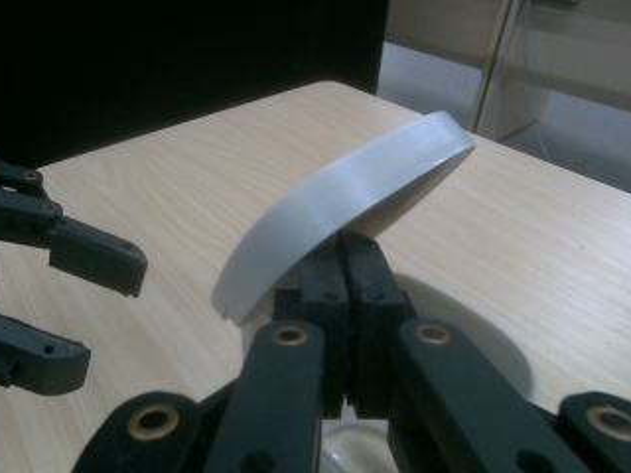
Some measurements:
Of the lid seen at (342, 211) and point (139, 81), the more remote from the camera is point (139, 81).
Seen from the camera, of point (99, 330) and point (310, 379) the further one is point (99, 330).
Checking point (365, 69) against point (60, 278), the farther from the camera turns out to be point (365, 69).
Measured from the camera, point (539, 324) is 281 millimetres away.
